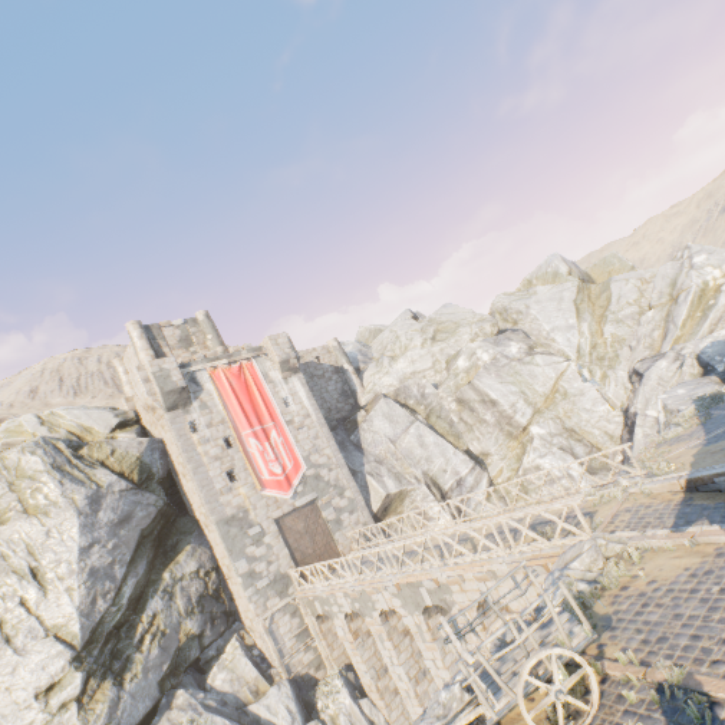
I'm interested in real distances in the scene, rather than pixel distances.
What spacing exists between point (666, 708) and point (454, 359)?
101ft

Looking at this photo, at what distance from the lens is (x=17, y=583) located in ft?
64.6

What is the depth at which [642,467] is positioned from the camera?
14850 millimetres

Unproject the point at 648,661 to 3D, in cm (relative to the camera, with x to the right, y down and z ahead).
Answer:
(450, 471, 674)

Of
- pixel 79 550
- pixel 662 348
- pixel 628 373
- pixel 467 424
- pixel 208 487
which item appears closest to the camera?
pixel 79 550

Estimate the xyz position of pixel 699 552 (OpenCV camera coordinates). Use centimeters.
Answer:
(696, 392, 885)

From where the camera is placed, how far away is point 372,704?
71.1 ft

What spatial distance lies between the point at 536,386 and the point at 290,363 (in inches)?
669

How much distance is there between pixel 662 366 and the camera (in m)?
25.6

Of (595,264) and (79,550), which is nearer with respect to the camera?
(79,550)

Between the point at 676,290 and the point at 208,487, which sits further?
the point at 676,290

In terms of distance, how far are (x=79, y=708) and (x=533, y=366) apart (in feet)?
98.5

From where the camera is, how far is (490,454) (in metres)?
32.0

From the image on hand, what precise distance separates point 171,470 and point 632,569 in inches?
965

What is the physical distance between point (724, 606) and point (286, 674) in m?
21.9

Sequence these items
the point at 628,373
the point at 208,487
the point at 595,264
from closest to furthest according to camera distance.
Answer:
the point at 208,487
the point at 628,373
the point at 595,264

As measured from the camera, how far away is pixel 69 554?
20454 millimetres

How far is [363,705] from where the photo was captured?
70.9ft

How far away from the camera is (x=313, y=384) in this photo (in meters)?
35.4

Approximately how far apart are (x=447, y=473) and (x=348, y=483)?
7.15 meters

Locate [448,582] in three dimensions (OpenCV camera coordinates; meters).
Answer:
(3.08, 7.82, 15.77)

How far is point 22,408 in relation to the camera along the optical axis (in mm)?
81613

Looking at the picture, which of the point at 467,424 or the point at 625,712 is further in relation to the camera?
the point at 467,424
